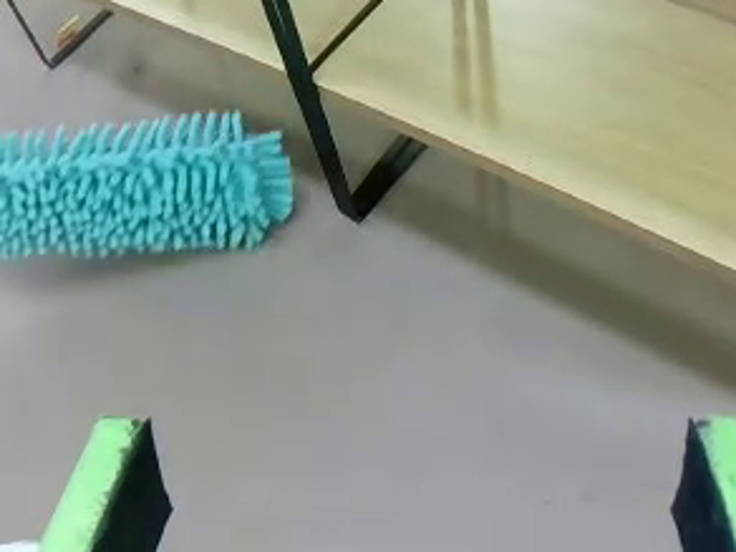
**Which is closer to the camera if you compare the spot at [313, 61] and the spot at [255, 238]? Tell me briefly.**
The spot at [313, 61] is in front.

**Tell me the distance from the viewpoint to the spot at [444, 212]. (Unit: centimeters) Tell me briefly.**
Looks like 71.6 cm.

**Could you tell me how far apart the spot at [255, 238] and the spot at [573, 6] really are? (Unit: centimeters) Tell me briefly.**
Around 31.1 cm, point to point.

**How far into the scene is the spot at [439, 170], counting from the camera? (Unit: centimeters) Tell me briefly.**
73.8 cm from the camera.

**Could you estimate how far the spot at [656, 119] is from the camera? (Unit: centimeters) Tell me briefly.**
It's roughly 52.7 cm from the lens.

